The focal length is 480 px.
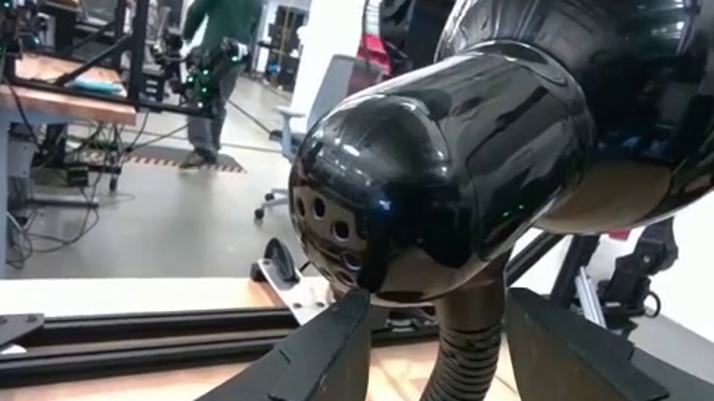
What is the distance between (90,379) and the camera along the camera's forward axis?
417mm

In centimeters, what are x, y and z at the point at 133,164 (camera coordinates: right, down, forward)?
(-149.3, -23.8, 337.9)

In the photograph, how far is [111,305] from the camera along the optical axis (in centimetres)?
52.2

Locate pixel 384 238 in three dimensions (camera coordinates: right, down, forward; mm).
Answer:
(6, 8, 98)

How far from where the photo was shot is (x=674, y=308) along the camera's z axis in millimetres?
3032

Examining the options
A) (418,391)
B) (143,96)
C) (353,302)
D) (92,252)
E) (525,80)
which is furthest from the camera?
(92,252)

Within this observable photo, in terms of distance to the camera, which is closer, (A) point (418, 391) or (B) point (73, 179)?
(A) point (418, 391)

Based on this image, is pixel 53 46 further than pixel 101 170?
No

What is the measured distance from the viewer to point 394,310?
602 millimetres

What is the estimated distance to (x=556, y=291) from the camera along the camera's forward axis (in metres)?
0.717

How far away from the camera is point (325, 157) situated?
103 millimetres

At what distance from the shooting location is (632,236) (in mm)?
851

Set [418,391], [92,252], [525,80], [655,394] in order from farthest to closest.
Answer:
[92,252], [418,391], [525,80], [655,394]

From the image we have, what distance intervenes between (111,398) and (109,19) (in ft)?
8.473

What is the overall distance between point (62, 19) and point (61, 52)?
16.8cm

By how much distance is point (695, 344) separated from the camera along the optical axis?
9.032 ft

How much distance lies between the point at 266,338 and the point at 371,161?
446mm

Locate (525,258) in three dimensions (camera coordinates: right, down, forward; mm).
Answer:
(235, 81, 642)

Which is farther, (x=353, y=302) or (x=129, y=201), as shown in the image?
(x=129, y=201)

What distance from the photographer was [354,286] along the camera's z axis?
0.105 meters

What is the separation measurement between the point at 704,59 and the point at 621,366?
0.340 feet

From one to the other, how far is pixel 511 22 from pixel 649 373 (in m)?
0.104

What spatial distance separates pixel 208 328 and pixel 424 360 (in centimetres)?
24.6
